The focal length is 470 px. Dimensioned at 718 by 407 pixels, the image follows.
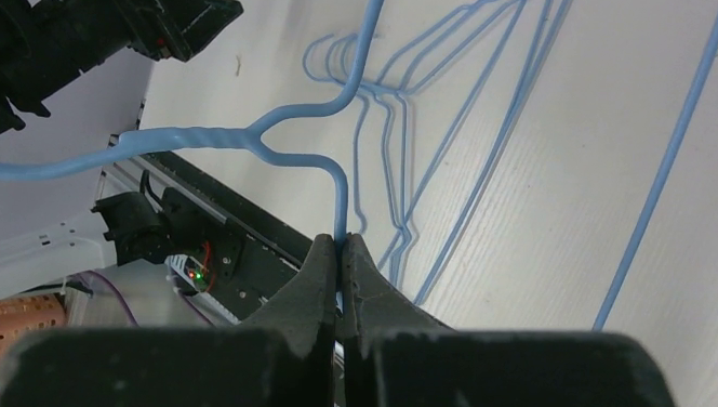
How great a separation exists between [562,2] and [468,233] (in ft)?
0.75

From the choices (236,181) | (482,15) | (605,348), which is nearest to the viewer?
(605,348)

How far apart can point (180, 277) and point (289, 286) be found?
0.69 m

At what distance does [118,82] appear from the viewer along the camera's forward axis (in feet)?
2.69

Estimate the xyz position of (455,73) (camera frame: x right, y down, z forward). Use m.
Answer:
(0.099, -0.133, 0.477)

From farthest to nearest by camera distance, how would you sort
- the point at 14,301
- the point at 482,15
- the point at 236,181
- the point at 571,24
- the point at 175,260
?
the point at 14,301 > the point at 175,260 > the point at 236,181 > the point at 482,15 > the point at 571,24

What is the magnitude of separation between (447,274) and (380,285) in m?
0.40

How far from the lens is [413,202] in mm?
503

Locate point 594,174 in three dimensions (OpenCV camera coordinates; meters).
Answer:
(0.203, -0.025, 0.407)

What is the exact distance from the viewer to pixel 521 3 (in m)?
0.44

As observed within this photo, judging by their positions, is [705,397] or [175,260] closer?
[705,397]

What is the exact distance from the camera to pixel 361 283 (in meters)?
0.10

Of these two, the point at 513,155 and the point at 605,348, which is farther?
the point at 513,155

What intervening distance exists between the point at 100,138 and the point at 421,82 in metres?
0.65

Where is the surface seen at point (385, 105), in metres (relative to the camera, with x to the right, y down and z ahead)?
(0.029, -0.110, 0.521)

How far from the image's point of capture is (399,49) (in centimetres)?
51.3

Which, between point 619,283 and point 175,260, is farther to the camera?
point 175,260

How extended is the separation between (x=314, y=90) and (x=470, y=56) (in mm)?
203

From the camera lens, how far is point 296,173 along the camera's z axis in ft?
1.95

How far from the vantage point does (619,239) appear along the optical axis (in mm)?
397

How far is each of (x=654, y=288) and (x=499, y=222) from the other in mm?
135

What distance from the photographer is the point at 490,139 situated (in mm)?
457

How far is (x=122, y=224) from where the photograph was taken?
573 millimetres
